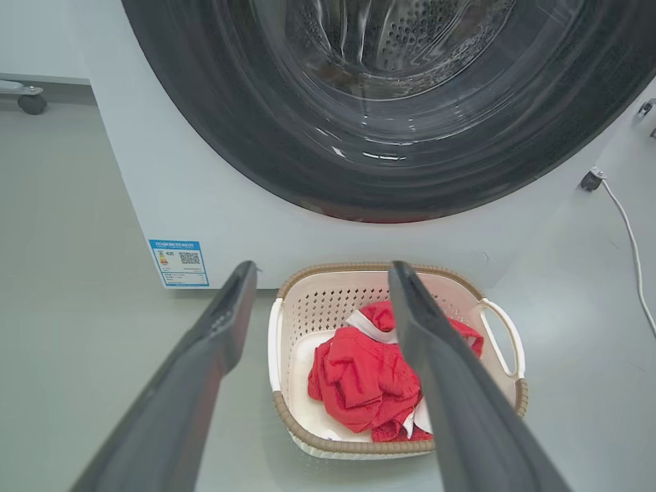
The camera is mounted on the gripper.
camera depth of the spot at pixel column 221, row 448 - 16.6 in
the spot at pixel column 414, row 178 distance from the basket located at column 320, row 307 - 9.0 in
